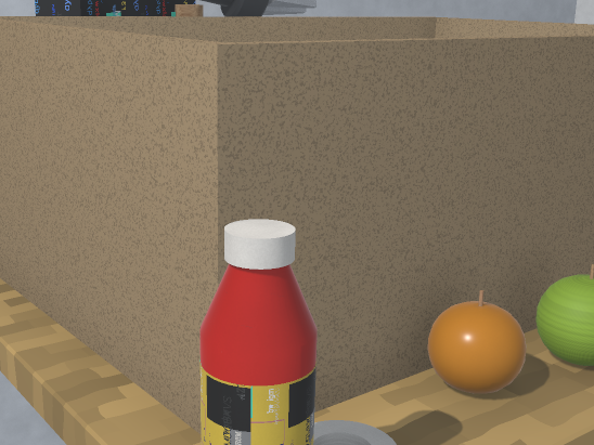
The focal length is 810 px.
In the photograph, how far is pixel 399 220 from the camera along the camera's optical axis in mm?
500

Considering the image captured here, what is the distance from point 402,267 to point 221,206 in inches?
5.88

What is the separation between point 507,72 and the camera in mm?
534

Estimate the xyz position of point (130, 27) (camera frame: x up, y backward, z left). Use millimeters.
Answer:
(186, -778, 159)

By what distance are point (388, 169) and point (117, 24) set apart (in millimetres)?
394

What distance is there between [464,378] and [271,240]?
0.224 m

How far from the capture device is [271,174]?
42.9cm

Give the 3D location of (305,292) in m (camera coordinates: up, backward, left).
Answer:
(-0.040, -0.464, -0.005)

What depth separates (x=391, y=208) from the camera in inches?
19.43

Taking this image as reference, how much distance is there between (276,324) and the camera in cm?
33.1

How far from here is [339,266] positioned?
0.477 m

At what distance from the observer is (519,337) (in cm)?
50.4

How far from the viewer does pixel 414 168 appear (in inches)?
19.62

